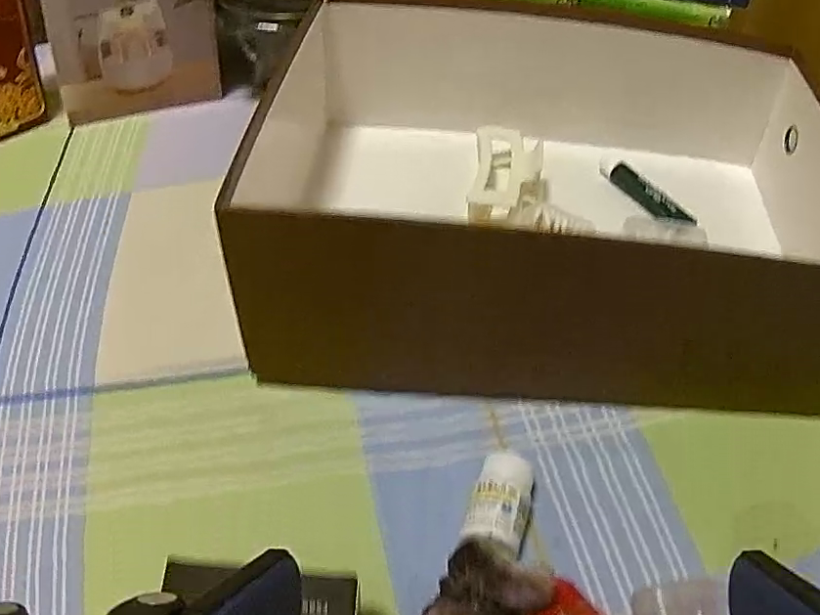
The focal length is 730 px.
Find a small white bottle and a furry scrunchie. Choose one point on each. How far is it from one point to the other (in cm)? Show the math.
Small white bottle: at (499, 498), depth ≈ 32.5 cm
Furry scrunchie: at (477, 612), depth ≈ 26.7 cm
Difference across the image ≈ 3.6 cm
Depth difference = 32.5 - 26.7 = 5.8 cm
Total distance = sqrt(difference across the image^2 + depth difference^2) = sqrt(3.6^2 + 5.8^2) = 6.8 cm
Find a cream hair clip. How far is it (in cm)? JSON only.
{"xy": [499, 169], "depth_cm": 48.1}
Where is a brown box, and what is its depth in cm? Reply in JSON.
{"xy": [580, 337], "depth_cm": 35.0}
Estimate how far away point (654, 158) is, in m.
0.544
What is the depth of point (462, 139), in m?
0.527
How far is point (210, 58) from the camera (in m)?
0.497
